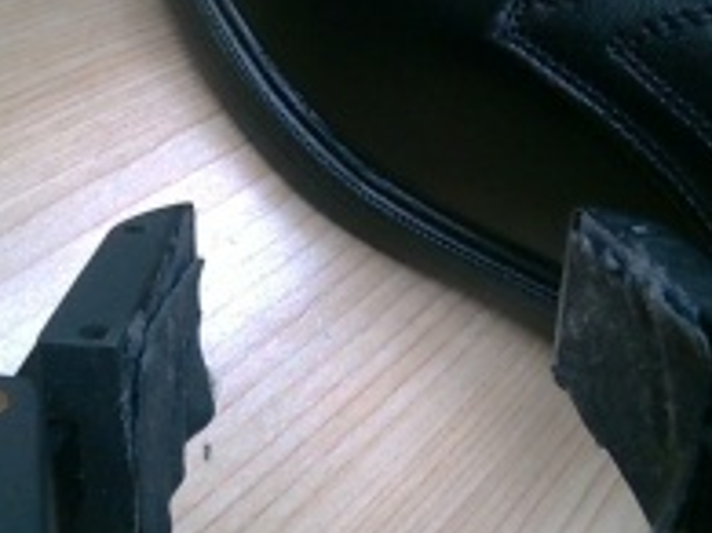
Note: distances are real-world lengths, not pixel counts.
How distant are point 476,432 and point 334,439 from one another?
0.031 metres

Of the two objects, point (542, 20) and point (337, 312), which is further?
point (337, 312)

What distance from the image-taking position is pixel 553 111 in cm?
14.0

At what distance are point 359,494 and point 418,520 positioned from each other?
0.013 m

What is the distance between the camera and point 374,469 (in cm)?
15.5

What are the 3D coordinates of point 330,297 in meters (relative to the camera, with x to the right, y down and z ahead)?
(-0.006, 0.007, 0.168)

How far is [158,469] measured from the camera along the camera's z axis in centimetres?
8.3

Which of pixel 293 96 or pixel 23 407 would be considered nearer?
pixel 23 407

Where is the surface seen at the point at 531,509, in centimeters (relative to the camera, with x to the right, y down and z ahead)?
(3.5, 4.9, 16.3)

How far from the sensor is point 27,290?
14.7 centimetres

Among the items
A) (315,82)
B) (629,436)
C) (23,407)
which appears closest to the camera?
(23,407)

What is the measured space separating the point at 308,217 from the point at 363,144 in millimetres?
21

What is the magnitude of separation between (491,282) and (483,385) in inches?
0.89

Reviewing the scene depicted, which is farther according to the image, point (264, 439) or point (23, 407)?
point (264, 439)

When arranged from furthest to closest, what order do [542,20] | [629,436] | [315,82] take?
1. [315,82]
2. [542,20]
3. [629,436]

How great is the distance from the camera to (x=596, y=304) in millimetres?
99

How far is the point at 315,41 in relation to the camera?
0.161 meters

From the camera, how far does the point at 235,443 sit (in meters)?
0.149

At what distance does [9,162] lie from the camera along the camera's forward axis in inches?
6.16

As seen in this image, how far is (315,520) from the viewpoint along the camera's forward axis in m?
0.148

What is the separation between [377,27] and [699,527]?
0.345 ft

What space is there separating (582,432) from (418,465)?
3.9 cm

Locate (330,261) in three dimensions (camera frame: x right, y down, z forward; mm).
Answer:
(-6, -1, 171)
